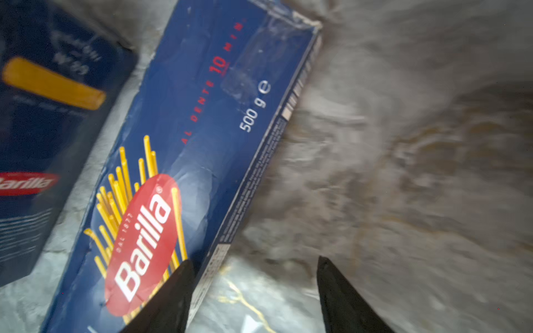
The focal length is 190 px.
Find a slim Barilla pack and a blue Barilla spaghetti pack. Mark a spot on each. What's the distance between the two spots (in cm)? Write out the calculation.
Slim Barilla pack: at (67, 65), depth ≈ 10.4 cm
Blue Barilla spaghetti pack: at (215, 100), depth ≈ 9.5 cm
Offset across the image ≈ 8.7 cm
Depth offset = 10.4 - 9.5 = 0.9 cm
Straight-line distance = sqrt(offset across the image^2 + depth offset^2) = sqrt(8.7^2 + 0.9^2) = 8.7 cm
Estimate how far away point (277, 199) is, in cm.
11.5
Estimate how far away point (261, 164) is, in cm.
10.0
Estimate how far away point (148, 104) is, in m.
0.107
